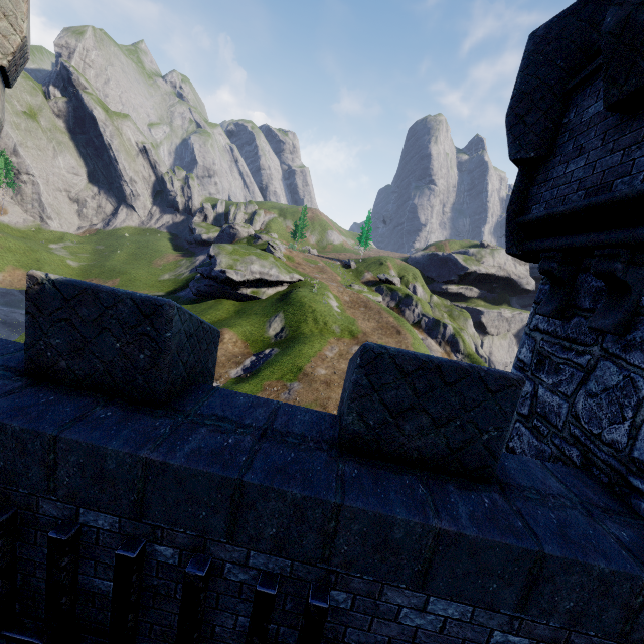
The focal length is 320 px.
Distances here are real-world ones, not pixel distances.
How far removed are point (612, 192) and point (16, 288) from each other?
2711 inches

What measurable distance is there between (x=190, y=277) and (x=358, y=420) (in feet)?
210

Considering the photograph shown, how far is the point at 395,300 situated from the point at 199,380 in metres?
53.9

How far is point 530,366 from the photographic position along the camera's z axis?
15.4ft

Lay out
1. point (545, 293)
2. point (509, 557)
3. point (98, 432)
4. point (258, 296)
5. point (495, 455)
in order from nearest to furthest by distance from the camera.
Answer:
1. point (509, 557)
2. point (98, 432)
3. point (495, 455)
4. point (545, 293)
5. point (258, 296)

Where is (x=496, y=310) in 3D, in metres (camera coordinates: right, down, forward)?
(36.67, -2.43, 67.62)

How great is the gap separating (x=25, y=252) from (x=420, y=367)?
76.3 m

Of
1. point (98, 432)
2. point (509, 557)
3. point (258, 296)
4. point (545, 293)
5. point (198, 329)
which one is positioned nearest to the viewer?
point (509, 557)

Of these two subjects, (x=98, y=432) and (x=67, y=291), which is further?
(x=67, y=291)

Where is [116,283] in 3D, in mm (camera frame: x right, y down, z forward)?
(-36566, -6884, 57219)

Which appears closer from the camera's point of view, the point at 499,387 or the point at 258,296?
the point at 499,387

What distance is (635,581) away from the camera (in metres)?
2.13

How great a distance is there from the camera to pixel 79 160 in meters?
77.9

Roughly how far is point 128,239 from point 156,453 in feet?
275

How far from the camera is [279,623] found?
8.02ft

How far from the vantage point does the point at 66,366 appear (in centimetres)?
292

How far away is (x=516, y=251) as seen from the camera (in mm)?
4969

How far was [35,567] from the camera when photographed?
2.56 metres

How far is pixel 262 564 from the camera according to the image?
7.75ft

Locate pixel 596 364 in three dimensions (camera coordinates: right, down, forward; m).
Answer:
(3.03, 0.47, 3.56)

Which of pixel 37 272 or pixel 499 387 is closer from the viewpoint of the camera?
pixel 499 387

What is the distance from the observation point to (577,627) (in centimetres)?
223

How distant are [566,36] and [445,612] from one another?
22.1 feet
